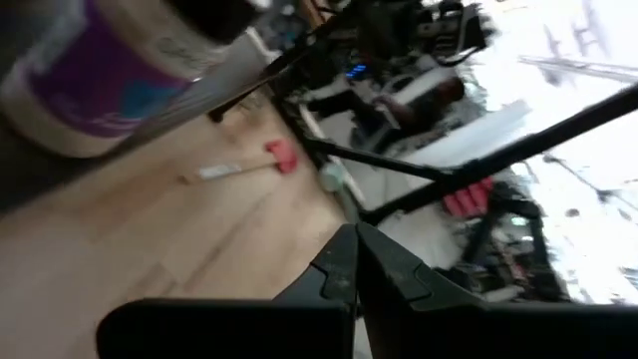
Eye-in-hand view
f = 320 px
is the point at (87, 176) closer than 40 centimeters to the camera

Yes.

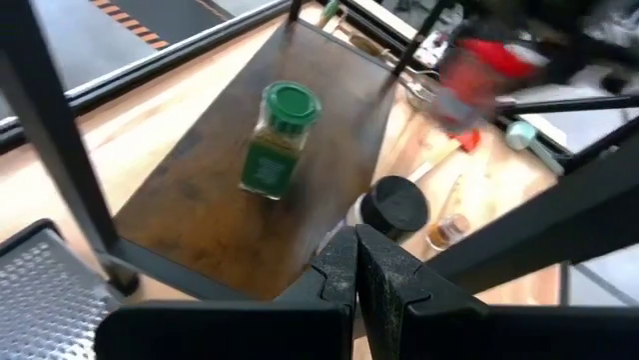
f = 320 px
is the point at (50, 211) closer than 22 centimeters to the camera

No.

